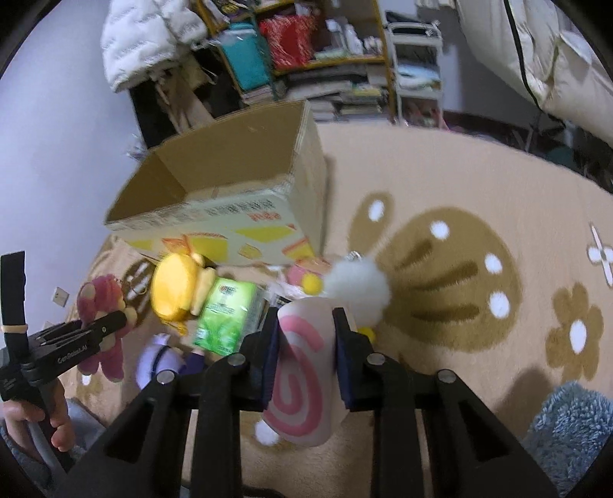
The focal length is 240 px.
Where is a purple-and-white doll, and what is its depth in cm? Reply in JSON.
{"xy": [161, 360], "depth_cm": 18.3}
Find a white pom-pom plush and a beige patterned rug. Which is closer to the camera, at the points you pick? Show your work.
White pom-pom plush: pixel (358, 287), depth ≈ 17.2 cm
Beige patterned rug: pixel (460, 192), depth ≈ 24.3 cm
Comparison: 17.2 < 24.3
Closer to the camera: white pom-pom plush
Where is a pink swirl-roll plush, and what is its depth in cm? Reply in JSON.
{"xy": [299, 379], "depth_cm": 9.8}
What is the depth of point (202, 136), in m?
0.264
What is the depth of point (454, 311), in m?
0.180
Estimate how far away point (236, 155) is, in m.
0.293
